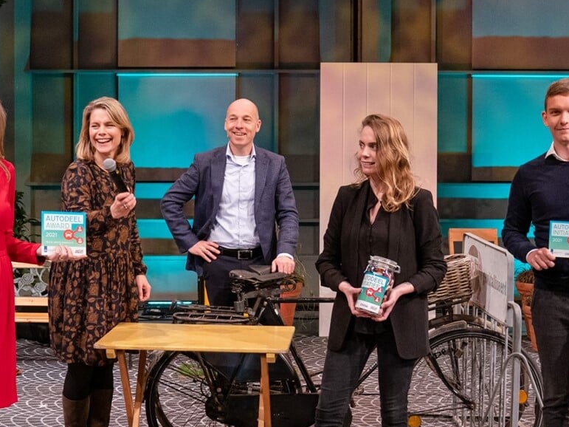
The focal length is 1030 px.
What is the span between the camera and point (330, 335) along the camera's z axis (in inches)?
152

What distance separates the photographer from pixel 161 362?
14.8 feet

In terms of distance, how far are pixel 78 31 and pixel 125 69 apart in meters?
0.53

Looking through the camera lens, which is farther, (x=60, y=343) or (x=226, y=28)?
(x=226, y=28)

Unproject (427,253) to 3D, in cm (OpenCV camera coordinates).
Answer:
(52, 15, 376)

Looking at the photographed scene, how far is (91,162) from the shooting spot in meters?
4.35

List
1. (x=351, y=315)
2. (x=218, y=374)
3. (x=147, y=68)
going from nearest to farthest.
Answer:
(x=351, y=315) < (x=218, y=374) < (x=147, y=68)

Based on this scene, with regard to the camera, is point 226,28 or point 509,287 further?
point 226,28

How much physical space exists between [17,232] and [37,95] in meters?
1.64

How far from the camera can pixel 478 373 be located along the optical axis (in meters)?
4.58

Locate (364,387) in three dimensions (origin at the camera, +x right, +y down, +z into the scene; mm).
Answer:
(466, 1020, 6095)

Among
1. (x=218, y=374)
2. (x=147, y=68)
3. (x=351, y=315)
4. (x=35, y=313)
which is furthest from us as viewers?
(x=147, y=68)

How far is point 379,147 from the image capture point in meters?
3.72

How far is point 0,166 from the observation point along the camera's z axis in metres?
3.58

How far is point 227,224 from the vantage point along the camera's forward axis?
488 cm

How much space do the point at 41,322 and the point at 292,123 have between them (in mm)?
2939

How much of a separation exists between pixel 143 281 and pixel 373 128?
133cm

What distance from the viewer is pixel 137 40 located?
8919mm

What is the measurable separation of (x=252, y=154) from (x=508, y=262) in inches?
54.1

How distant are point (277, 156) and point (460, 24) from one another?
449 cm

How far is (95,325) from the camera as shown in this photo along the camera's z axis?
14.0 ft

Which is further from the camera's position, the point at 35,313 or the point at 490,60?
the point at 490,60

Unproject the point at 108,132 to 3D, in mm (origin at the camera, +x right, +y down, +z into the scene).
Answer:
(-740, -338, 4307)
